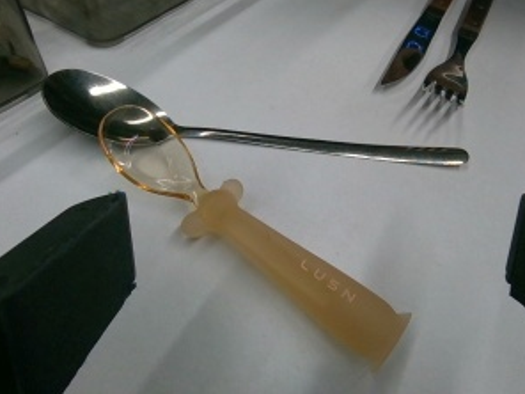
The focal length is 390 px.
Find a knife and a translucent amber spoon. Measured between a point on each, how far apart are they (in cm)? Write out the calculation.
Knife: pixel (408, 54), depth ≈ 23.0 cm
Translucent amber spoon: pixel (352, 313), depth ≈ 11.4 cm
Gap in the image plane ≈ 12.7 cm
Depth gap = 23.0 - 11.4 = 11.6 cm
Distance = √(gap in the image plane² + depth gap²) = √(12.7² + 11.6²) = 17.2 cm
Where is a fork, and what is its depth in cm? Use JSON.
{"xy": [446, 80], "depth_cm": 22.0}
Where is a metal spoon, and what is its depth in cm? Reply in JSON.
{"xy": [82, 94], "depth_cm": 15.0}
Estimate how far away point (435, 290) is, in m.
0.141
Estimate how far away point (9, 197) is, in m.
0.140
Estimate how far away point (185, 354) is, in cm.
11.6
